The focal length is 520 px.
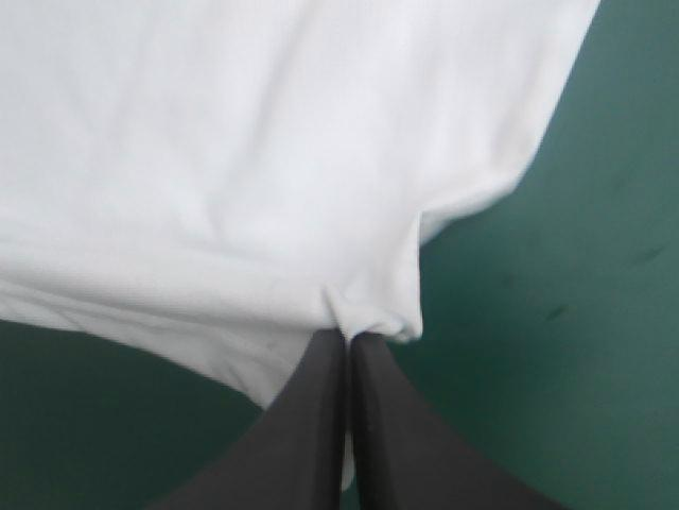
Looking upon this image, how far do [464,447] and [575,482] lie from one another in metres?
0.13

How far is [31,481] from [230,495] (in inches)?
8.41

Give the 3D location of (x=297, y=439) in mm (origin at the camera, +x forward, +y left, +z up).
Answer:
(76, 6, -30)

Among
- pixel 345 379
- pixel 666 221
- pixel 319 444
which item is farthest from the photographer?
pixel 666 221

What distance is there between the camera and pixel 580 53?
17.9 cm

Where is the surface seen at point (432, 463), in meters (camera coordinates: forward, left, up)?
(0.069, -0.012, -0.030)

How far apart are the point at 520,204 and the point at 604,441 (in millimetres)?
83

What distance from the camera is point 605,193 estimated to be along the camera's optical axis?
0.18 metres

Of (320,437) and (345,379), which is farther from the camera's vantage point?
(345,379)

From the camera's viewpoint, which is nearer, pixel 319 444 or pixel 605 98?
pixel 319 444

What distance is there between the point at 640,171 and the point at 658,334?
54mm

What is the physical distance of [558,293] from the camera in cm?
18.0

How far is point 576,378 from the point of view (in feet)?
0.58

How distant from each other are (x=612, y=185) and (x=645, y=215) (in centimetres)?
1.4

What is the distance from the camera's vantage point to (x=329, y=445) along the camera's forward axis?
7.9cm

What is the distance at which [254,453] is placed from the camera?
0.07 meters

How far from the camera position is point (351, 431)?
0.11 metres

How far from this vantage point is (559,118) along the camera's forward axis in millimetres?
181

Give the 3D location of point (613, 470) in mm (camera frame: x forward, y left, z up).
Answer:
(175, -91, -79)

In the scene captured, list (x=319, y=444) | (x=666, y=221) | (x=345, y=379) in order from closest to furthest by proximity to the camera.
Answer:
(x=319, y=444) → (x=345, y=379) → (x=666, y=221)

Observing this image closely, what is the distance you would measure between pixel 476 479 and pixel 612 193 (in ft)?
0.47

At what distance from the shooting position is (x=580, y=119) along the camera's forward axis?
0.589 feet
